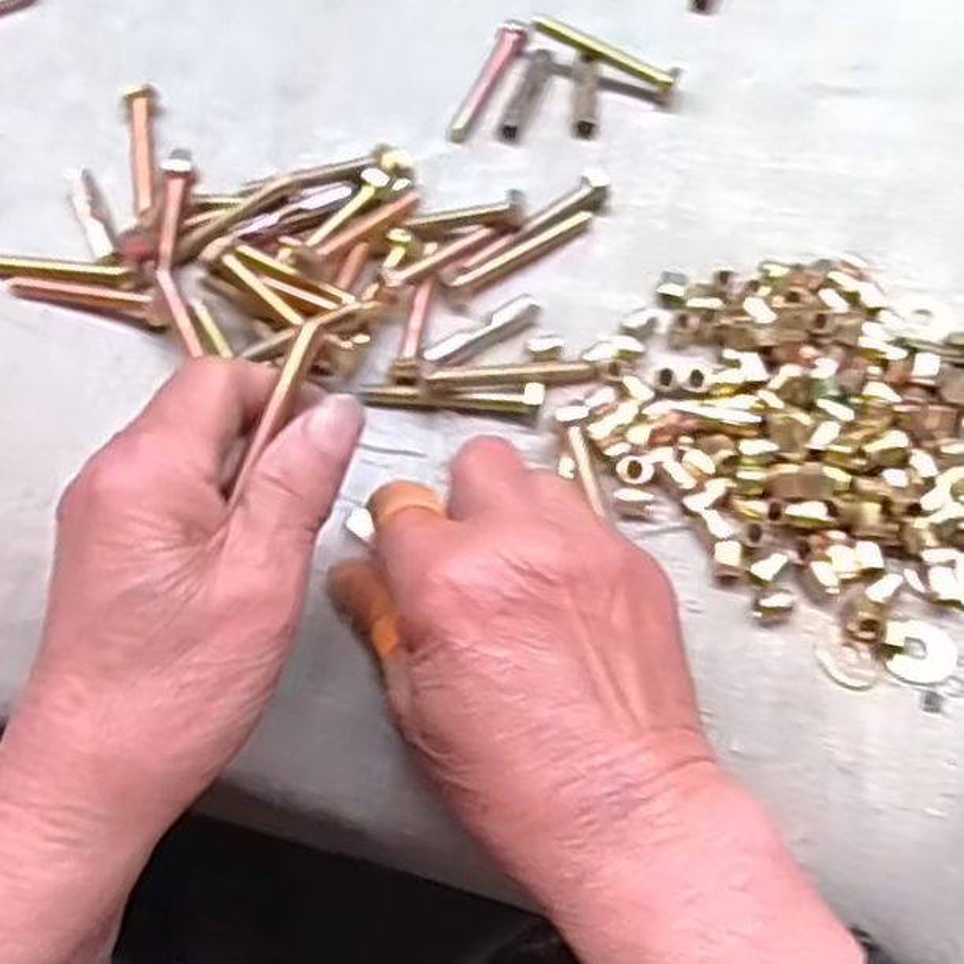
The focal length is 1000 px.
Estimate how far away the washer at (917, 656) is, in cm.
31.7
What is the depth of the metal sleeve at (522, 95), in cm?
41.2
